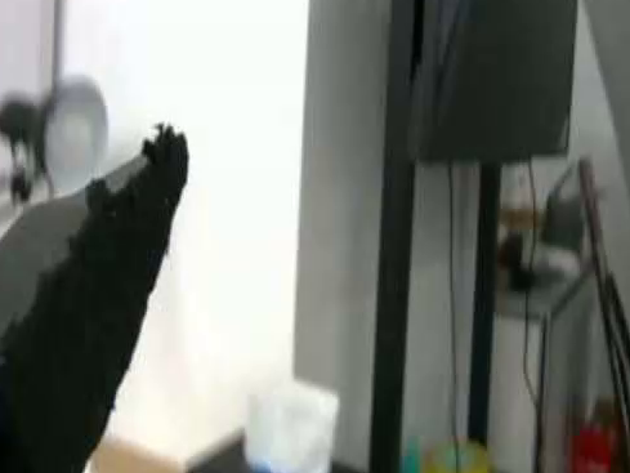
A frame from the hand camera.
Could you estimate how much farther the spot at (84, 70) is from the camera than the spot at (34, 148) in inches? Answer in a sentence.

Subtracting the depth of the spot at (34, 148) from that of the spot at (84, 70) gives 9.7 in.

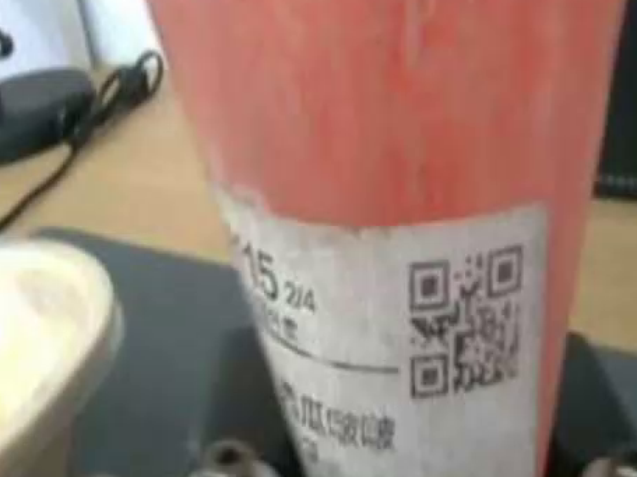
Could you estimate how much farther the spot at (62, 293) is from the camera than the spot at (303, 290) in inches? Answer in a sentence.

Subtracting the depth of the spot at (303, 290) from that of the spot at (62, 293) gives 6.2 in.

